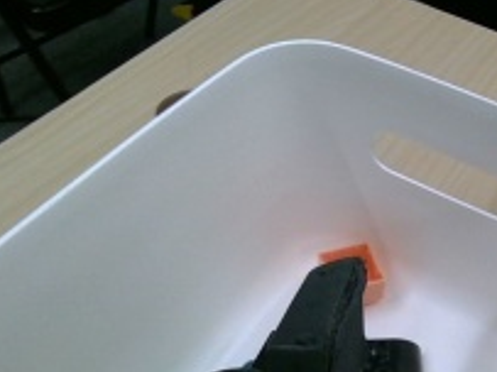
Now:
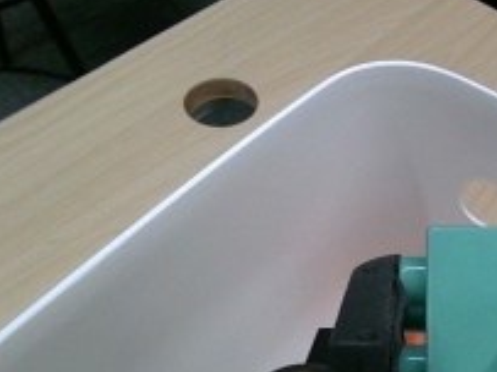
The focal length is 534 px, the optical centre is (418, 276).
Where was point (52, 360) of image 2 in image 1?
[39, 274]
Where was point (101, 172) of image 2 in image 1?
hidden
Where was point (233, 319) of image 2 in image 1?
[191, 263]
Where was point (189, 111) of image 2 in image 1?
hidden
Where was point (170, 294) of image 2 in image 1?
[129, 233]
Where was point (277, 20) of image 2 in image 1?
[236, 36]
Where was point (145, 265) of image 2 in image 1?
[105, 204]
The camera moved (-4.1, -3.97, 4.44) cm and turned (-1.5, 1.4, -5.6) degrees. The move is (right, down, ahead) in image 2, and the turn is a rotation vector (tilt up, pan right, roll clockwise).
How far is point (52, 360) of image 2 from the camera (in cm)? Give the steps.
In image 1: (39, 274)
Lens distortion: small
Without the rotation = (39, 274) rotated by (1.5, -1.4, 5.6) degrees = (21, 222)
Parallax in y = 222 - 360 = -138 px
Pixels from centre = 222 - 276 = -54 px
Depth = (focal length · move down - pixels from centre · move ahead) / parallax = (534 · (-3.97) - (-54) · 4.44) / (-138) = (-2119.98 - (-239.76)) / (-138) = -1880.22 / (-138) = 13.6 cm
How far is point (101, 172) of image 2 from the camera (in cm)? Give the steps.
In image 1: hidden, so can't triangulate
Depth by eye ≈ 32.4 cm
